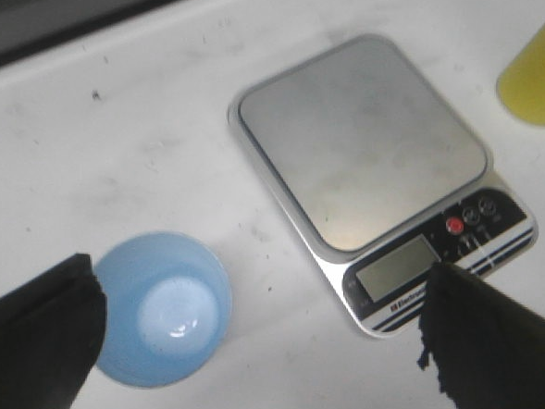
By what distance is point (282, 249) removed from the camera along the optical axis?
12.60 inches

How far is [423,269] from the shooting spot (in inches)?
11.72

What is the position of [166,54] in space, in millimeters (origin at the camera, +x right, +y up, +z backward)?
(-89, 125, -374)

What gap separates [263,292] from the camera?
30.9 centimetres

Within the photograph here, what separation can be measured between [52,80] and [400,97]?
27.1 centimetres

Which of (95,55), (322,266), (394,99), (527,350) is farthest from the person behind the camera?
(95,55)

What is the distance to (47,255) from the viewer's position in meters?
0.31

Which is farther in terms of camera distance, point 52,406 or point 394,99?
point 394,99

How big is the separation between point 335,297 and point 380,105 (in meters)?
0.14

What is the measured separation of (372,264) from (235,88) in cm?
17.6

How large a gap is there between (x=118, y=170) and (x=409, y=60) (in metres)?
0.23

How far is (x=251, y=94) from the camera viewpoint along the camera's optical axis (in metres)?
0.32

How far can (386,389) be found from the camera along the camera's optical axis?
29.2 cm

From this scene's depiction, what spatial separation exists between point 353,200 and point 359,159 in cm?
3.0

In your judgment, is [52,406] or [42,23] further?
[42,23]

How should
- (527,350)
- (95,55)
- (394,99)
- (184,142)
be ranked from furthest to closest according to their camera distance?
(95,55) → (184,142) → (394,99) → (527,350)

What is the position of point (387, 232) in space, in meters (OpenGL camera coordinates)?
(0.073, -0.018, -0.291)

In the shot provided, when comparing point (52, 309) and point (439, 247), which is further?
point (439, 247)

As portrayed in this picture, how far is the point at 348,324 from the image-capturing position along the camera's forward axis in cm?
30.4

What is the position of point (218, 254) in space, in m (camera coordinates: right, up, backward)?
(-0.037, -0.034, -0.317)

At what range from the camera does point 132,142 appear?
0.34 m

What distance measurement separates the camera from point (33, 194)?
0.33 meters

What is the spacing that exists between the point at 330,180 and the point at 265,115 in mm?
66
